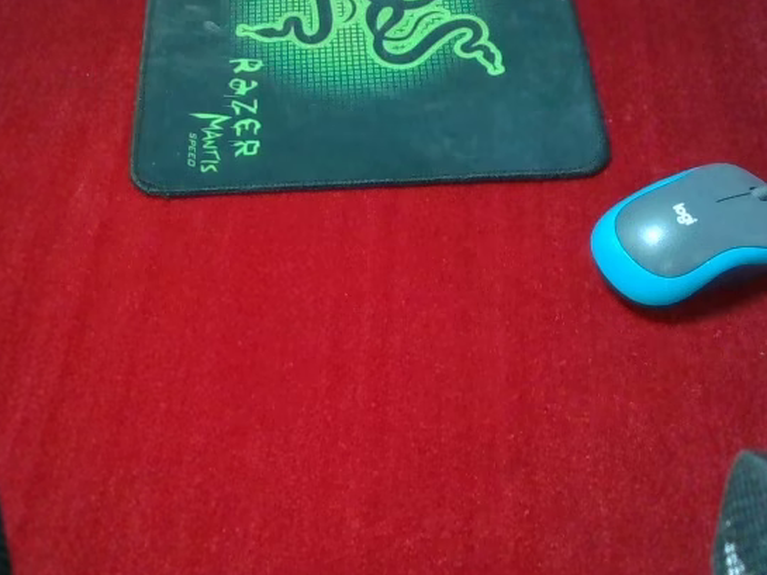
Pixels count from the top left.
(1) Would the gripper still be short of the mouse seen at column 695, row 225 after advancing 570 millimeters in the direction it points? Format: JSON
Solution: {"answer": false}
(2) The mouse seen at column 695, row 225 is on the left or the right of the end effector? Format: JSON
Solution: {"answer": "right"}
